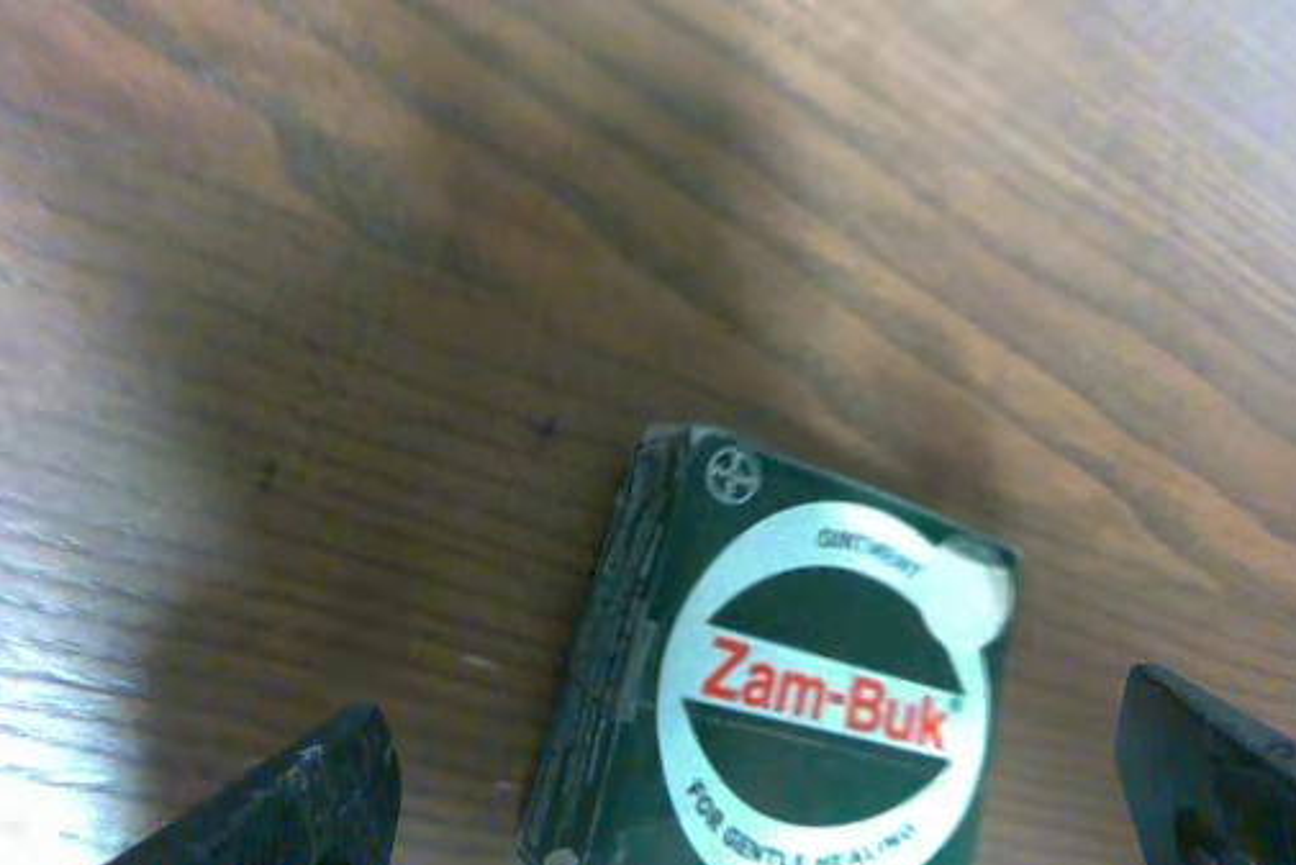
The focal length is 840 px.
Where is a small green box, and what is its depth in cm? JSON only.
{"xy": [755, 794], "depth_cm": 10.8}
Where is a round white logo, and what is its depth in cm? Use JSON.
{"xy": [801, 863], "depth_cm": 11.0}
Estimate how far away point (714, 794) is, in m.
0.106
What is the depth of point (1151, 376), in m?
0.193
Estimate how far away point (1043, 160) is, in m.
0.186
